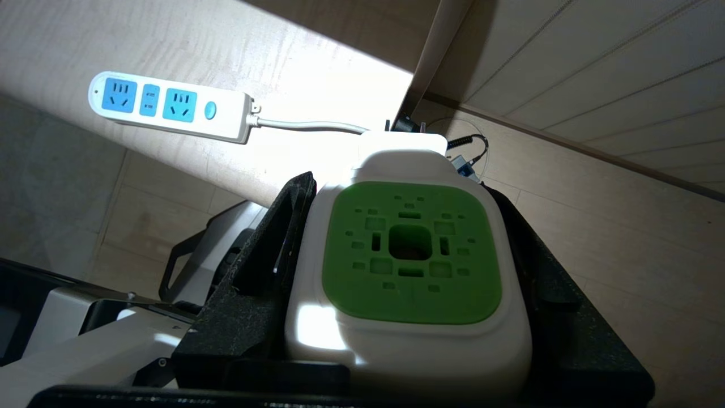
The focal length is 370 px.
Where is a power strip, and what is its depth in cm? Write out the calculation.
Position in the image: (142, 101)
Edge pixels: (88, 93), (250, 119)
Size in pixels = sqrt((250 - 88)**2 + (119 - 93)**2) = 164 px
Physical size ~ 17.4 cm
Depth = focal length * physical size / size in pixels = 370 * 17.4 / 164 = 39.3 cm
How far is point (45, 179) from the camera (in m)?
1.20
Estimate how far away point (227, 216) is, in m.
0.92
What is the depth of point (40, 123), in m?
1.20
